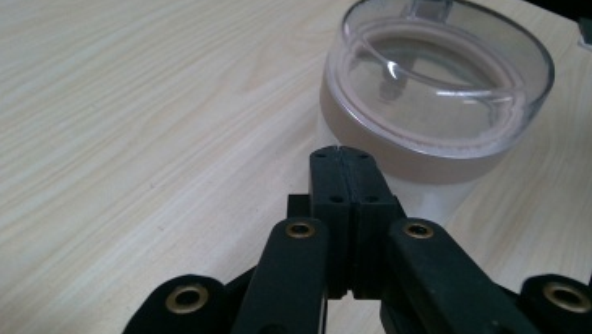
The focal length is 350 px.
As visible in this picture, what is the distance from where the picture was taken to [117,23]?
29.8 centimetres

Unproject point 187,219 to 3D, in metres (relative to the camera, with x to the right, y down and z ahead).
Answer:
(-0.060, 0.029, 0.196)

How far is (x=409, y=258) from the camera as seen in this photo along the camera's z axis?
6.5cm

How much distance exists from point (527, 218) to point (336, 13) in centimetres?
23.3

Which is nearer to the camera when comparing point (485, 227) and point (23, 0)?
point (485, 227)

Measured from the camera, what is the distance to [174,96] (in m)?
0.25

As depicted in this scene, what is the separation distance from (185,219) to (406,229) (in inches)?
5.87

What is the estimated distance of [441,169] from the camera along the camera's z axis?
0.415 ft

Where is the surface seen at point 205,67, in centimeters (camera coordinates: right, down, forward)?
(-6.8, -7.5, 27.2)

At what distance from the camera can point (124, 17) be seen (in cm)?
30.4

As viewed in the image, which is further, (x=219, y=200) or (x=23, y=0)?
(x=23, y=0)

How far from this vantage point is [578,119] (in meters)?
0.26

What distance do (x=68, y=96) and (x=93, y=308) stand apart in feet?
0.50

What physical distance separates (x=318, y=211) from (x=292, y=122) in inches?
6.48

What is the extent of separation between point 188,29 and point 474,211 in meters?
0.26

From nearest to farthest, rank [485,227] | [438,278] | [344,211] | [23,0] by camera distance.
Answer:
[438,278], [344,211], [485,227], [23,0]

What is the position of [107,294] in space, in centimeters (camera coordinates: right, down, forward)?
(-9.0, 6.1, 17.1)

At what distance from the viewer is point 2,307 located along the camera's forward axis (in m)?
0.17

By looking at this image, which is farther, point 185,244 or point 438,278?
point 185,244

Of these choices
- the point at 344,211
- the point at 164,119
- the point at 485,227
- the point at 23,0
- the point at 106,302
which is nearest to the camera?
the point at 344,211

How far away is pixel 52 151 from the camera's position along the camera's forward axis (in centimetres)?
21.9

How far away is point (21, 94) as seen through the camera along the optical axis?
0.807 ft

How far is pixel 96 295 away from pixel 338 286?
14.1 cm
